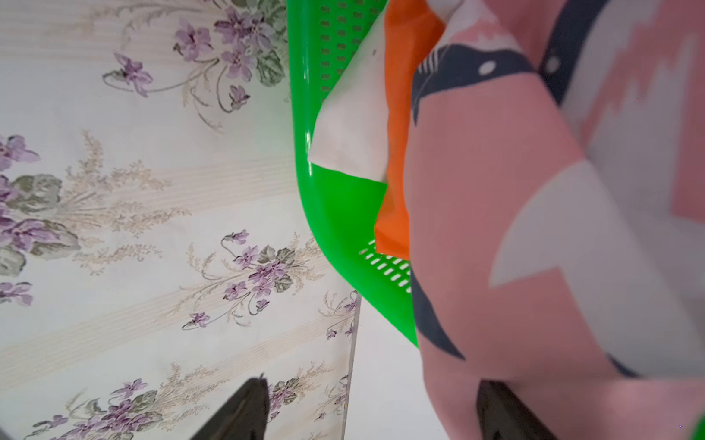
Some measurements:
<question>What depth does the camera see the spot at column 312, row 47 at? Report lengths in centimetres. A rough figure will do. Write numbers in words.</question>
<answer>Nineteen centimetres.</answer>
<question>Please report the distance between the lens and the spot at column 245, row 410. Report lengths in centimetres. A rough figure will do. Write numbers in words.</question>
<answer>Eight centimetres.</answer>
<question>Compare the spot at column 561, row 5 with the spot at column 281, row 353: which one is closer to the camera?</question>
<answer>The spot at column 561, row 5.</answer>
